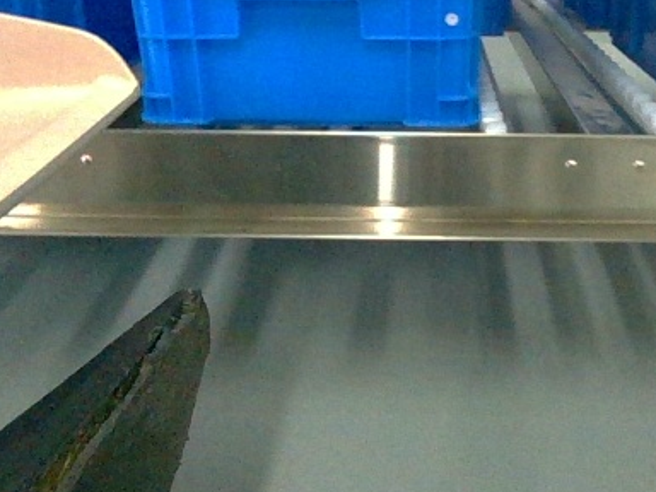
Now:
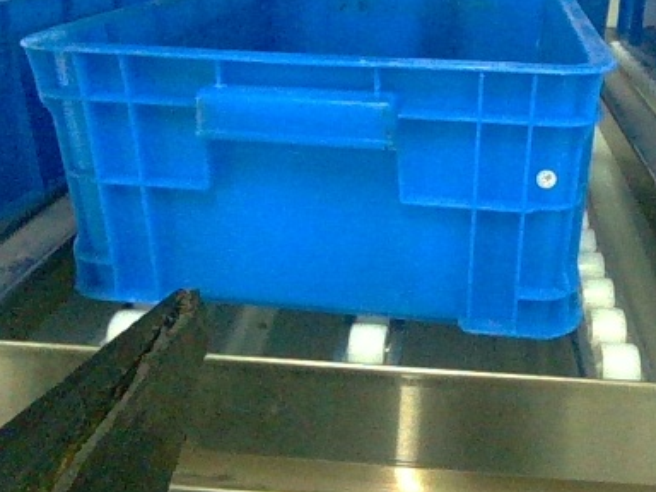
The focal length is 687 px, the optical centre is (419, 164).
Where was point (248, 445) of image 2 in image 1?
[270, 196]
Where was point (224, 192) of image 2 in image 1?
[247, 40]
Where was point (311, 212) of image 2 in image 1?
[304, 51]
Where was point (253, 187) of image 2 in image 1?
[266, 35]
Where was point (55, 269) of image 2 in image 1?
[125, 112]
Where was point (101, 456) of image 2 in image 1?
on the gripper
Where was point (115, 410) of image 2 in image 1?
on the gripper
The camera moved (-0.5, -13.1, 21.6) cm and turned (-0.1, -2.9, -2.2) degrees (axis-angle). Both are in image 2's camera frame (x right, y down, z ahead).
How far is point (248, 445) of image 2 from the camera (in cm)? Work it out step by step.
Same point in image 1: (270, 196)
Lens distortion: small
With the camera's turn undone = (270, 196) rotated by (0.1, 2.9, 2.2) degrees = (305, 189)
Disparity in y = 189 − 445 = -256 px
Pixels from centre = 189 − 164 = 25 px
Depth = (focal length × move down − pixels from centre × move ahead) ÷ disparity = (687 × (-13.1) − 25 × 21.6) ÷ (-256) = (-8999.7 − 540) ÷ (-256) = -9539.7 ÷ (-256) = 37.3 cm
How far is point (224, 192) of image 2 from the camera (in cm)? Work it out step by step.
Same point in image 1: (247, 40)
Lens distortion: small
With the camera's turn undone = (247, 40) rotated by (0.1, 2.9, 2.2) degrees = (288, 34)
Disparity in y = 34 − 192 = -158 px
Pixels from centre = 34 − 164 = -130 px
Depth = (focal length × move down − pixels from centre × move ahead) ÷ disparity = (687 × (-13.1) − (-130) × 21.6) ÷ (-158) = (-8999.7 − (-2808)) ÷ (-158) = -6191.7 ÷ (-158) = 39.2 cm
